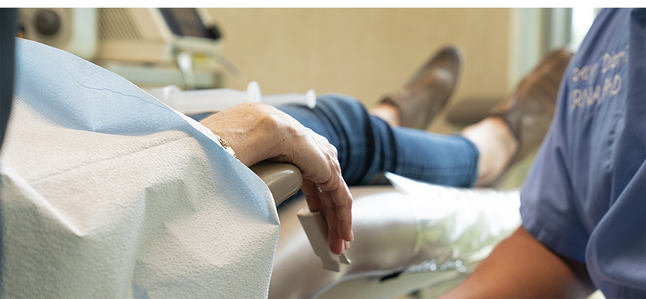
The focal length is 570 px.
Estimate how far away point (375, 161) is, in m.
0.781
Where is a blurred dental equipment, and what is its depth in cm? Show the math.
Pixel: (137, 42)
Endpoints: (19, 19), (240, 73)
Span in pixels = √((240 − 19)² + (73 − 19)²) = 228 px
Actual span ≈ 49.7 cm
Distance from the camera = focal length × actual span ÷ span in pixels = 570 × 49.7 ÷ 228 = 124.2 cm
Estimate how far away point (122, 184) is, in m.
0.418
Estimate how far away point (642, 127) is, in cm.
56.5
